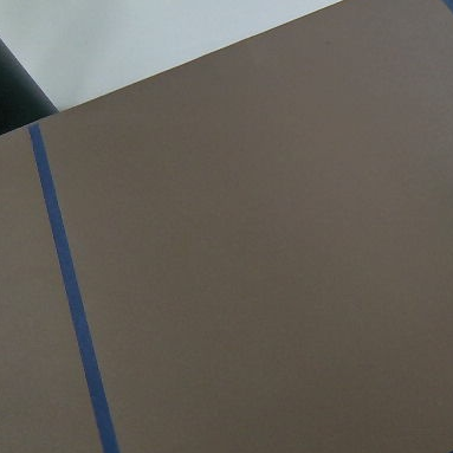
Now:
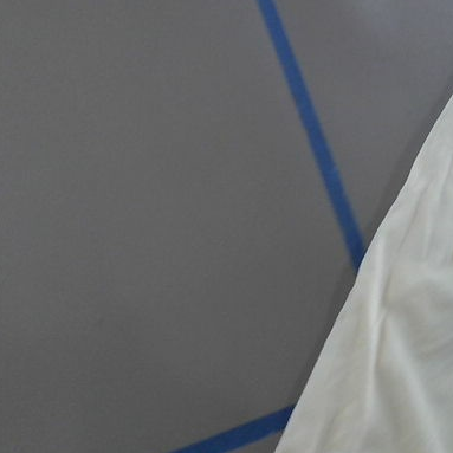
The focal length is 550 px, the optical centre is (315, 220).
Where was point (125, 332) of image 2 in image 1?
out of view
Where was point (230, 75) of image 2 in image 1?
out of view
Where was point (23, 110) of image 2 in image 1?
[367, 172]
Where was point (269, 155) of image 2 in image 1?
out of view
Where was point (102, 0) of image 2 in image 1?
[401, 93]
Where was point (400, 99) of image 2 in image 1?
out of view
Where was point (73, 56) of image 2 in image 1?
[393, 132]
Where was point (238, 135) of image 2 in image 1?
out of view
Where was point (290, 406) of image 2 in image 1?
out of view
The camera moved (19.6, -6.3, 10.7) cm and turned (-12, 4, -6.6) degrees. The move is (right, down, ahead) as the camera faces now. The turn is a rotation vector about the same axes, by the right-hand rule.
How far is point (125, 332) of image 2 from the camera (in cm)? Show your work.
Match in image 1: out of view, so can't triangulate
Depth by eye ~ 29.4 cm
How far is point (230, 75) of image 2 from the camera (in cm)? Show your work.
Match in image 1: out of view, so can't triangulate
Depth by eye ~ 33.6 cm
